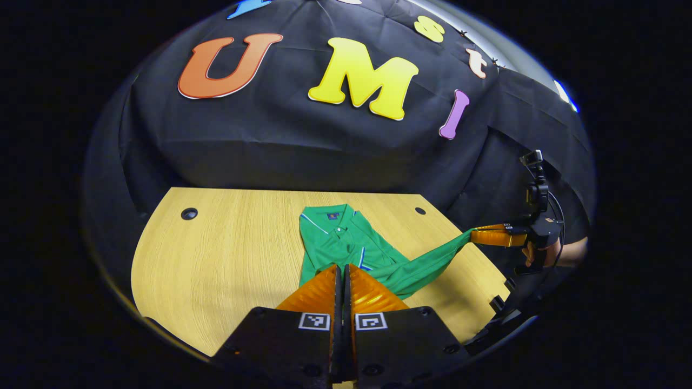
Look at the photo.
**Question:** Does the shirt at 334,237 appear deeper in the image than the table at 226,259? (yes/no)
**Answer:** yes

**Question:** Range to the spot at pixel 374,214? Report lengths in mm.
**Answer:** around 551 millimeters

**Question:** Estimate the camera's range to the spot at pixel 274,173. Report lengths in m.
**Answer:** around 0.511 meters

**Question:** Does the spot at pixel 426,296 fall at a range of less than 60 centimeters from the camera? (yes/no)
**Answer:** yes

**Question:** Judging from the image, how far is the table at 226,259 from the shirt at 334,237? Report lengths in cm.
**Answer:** around 25.7 centimeters

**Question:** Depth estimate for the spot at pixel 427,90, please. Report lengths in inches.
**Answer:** around 18.8 inches

